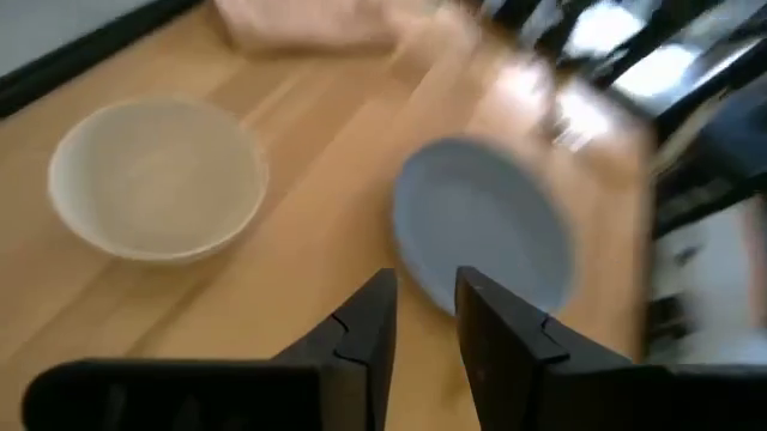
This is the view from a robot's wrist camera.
Q: If the gripper moves to the left, does it get farther from the bowl seen at [157, 177]?
A: no
Q: Imagine someone sliding the plate seen at [487, 234] over to the bowl seen at [157, 177]. Right or left, in the image?
A: left
